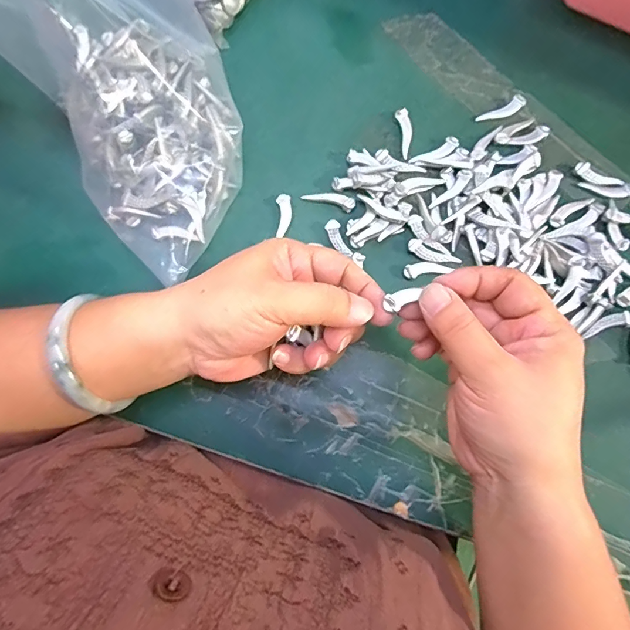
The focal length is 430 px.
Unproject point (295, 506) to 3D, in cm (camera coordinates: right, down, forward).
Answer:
(-1.1, 11.0, 24.9)

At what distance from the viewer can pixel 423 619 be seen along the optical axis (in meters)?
0.192

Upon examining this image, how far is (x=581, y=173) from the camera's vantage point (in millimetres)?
320

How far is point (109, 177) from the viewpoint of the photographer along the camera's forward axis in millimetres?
305

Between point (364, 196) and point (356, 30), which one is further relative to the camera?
point (356, 30)

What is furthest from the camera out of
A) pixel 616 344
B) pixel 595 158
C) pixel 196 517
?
pixel 595 158

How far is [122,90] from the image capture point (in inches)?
11.84

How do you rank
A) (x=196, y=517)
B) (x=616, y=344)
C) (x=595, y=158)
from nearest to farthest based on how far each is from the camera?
(x=196, y=517) < (x=616, y=344) < (x=595, y=158)

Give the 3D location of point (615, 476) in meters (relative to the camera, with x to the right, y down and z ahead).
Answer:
(0.196, 0.105, 0.283)

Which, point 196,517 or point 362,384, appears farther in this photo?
point 362,384

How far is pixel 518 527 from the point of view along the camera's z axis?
0.669ft

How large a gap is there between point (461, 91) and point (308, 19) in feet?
0.452

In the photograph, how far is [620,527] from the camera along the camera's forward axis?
0.277 meters

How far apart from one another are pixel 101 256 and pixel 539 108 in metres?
0.348

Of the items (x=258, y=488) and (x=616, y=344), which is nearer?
(x=258, y=488)

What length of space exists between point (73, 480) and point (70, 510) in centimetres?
1.6

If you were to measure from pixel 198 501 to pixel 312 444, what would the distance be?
3.68 inches

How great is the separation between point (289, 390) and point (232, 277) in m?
0.102

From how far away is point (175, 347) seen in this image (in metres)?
0.224

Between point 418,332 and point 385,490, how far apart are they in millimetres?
109

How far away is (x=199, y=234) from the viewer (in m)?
0.305

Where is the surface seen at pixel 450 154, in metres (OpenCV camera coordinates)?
(0.101, -0.120, 0.323)

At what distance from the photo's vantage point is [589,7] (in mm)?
335
